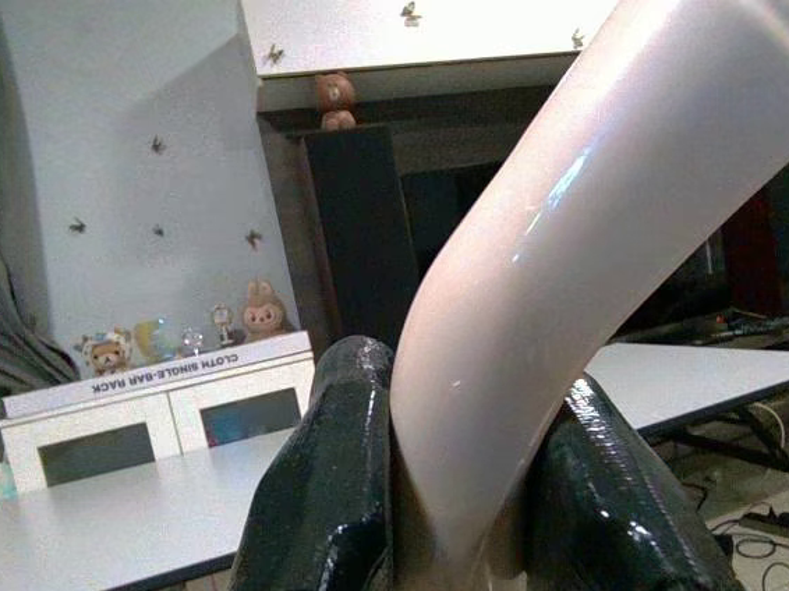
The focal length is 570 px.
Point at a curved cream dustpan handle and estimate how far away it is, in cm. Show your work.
Location: (535, 310)
Edge pixels: (497, 176), (645, 297)
Span in the image = √((645 - 497)² + (297 - 176)²) = 191 px
Physical span ≈ 2.2 cm
Distance = focal length × physical span / span in the image = 570 × 2.2 / 191 = 6.6 cm
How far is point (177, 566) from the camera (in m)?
0.644
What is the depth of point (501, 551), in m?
0.070
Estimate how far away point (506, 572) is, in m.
0.072
